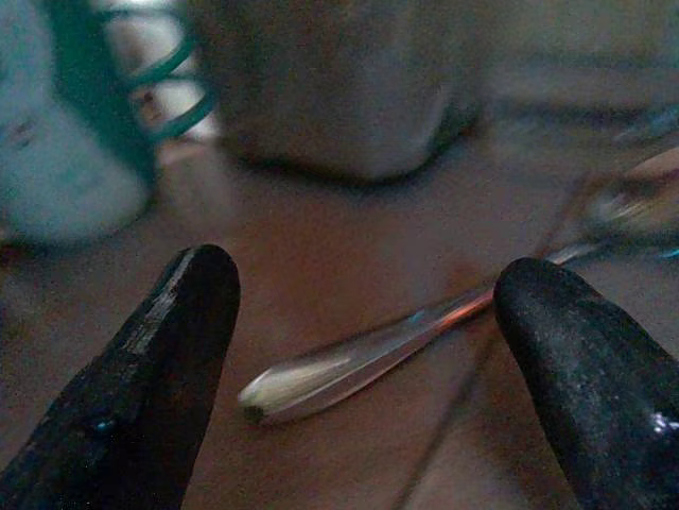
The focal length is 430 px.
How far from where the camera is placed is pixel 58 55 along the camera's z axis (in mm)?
153

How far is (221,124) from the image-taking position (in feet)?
0.715

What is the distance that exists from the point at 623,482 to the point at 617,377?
1.4cm

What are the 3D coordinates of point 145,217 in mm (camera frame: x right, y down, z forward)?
(-102, -19, 220)

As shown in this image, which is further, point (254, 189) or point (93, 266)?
point (254, 189)

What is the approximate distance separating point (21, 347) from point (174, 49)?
0.483ft

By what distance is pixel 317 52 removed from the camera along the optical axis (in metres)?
0.165

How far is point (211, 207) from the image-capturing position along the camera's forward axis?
21.9 centimetres

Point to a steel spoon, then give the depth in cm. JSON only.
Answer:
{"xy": [361, 356], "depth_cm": 13.2}

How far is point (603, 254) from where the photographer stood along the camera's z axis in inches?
5.95

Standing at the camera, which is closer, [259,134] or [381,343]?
[381,343]

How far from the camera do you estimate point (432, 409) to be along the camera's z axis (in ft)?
0.380

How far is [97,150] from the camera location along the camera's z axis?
171 mm

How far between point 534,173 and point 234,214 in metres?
0.144

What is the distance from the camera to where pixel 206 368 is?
7.9 cm

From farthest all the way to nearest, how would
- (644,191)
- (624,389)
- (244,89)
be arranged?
(244,89) > (644,191) > (624,389)

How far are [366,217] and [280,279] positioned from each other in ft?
0.165

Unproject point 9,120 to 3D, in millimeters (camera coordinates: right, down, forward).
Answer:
(-117, -47, 149)
